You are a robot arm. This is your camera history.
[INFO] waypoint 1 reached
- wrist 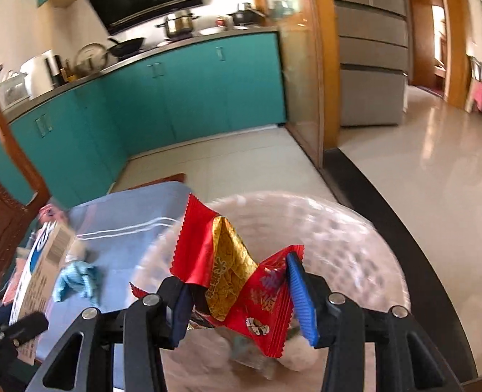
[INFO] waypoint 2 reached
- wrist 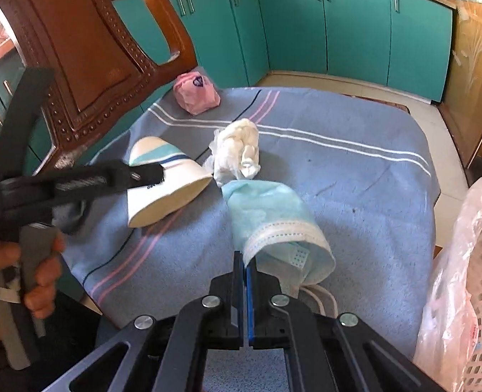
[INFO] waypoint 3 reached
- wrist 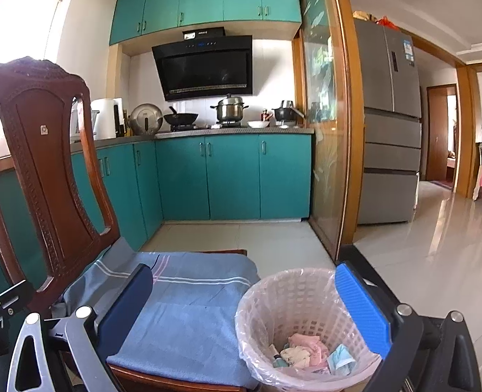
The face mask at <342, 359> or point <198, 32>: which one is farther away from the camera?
Point <198, 32>, it's more distant.
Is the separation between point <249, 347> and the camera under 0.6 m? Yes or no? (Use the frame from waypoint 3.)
yes
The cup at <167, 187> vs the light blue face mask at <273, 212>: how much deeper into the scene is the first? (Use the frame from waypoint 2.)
I'd say 0.06 m.
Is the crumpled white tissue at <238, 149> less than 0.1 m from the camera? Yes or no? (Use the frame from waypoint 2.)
no
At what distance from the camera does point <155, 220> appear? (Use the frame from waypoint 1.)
Its depth is about 0.35 m.
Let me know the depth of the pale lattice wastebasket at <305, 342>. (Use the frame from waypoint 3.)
I'd estimate 0.40 m.
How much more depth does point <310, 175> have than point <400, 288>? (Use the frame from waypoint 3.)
Roughly 0.85 m farther from the camera.
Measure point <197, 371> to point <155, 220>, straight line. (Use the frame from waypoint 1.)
Close to 0.25 m.
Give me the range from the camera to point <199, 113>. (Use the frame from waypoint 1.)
About 1.52 m.
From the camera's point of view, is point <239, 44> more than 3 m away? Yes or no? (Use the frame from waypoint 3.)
no
